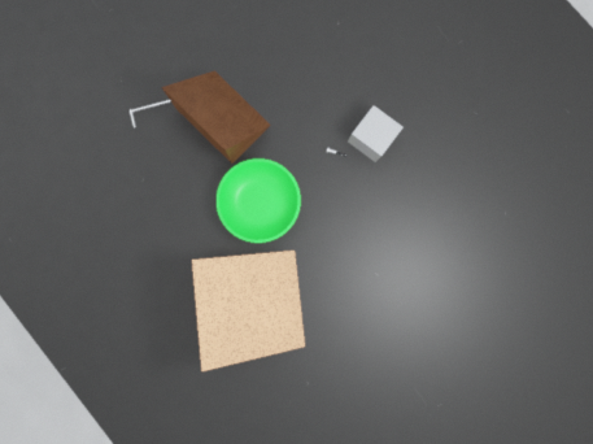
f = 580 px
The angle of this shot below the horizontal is 86 degrees.
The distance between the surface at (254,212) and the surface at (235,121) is 109 mm.
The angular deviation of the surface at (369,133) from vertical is 90 degrees.
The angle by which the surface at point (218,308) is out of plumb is 50 degrees.
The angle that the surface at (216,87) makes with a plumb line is 38 degrees.
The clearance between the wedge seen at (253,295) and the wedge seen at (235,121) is 110 mm.
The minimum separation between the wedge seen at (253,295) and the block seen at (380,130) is 142 mm.
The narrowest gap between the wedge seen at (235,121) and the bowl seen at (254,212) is 9 mm.
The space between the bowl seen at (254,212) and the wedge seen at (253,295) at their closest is 12 mm.
